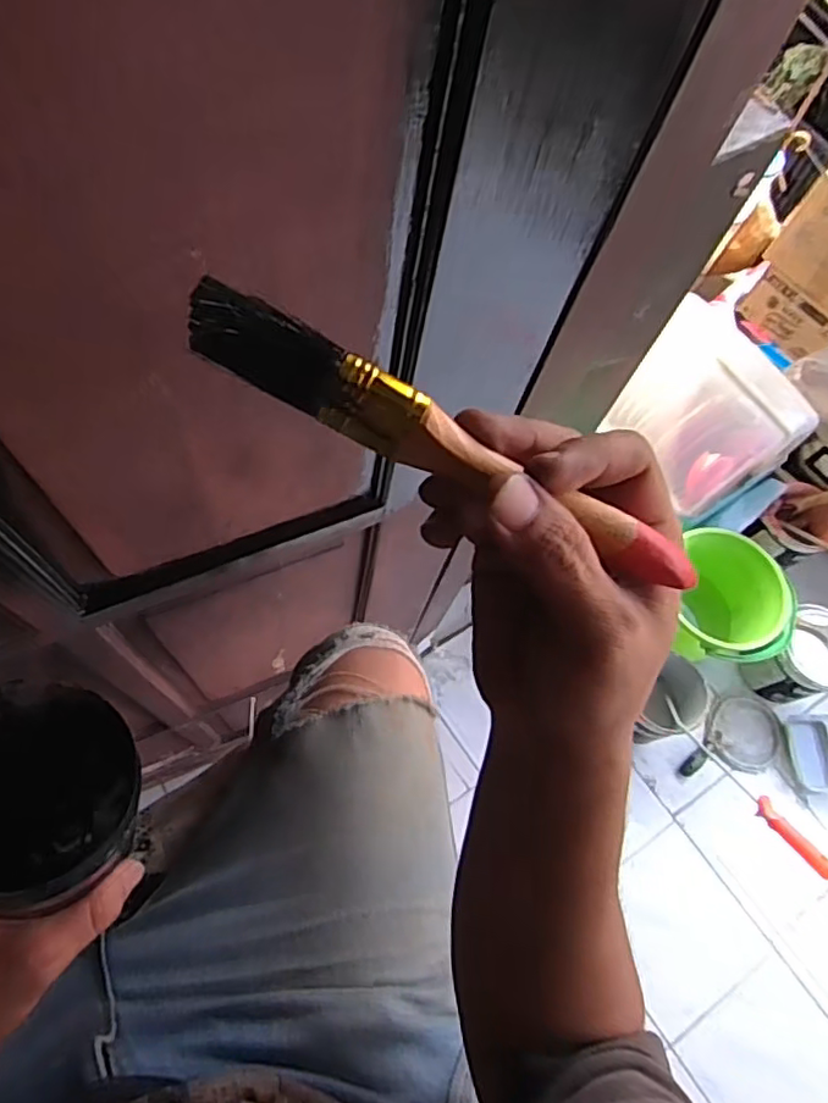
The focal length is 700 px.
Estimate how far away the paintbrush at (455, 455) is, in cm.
20.9
